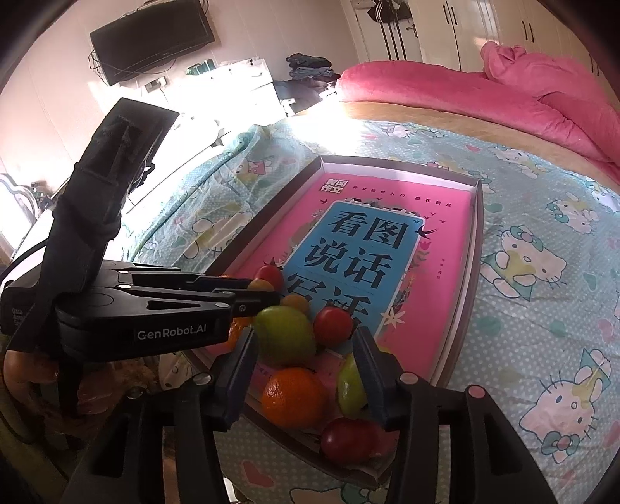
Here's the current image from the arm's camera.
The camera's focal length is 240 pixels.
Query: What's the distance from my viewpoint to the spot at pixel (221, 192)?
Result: I'd say 37.9 centimetres.
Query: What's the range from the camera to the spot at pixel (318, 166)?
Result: Close to 31.9 centimetres.
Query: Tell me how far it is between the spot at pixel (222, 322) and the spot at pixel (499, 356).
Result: Just about 19.4 centimetres.
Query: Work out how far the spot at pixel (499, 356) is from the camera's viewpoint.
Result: Looks like 13.0 centimetres.
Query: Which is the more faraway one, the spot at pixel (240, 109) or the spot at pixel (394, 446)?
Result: The spot at pixel (240, 109) is more distant.
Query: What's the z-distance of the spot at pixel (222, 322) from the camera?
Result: Somewhere near 10.1 centimetres.
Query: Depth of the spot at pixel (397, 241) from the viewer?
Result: About 22.0 centimetres.
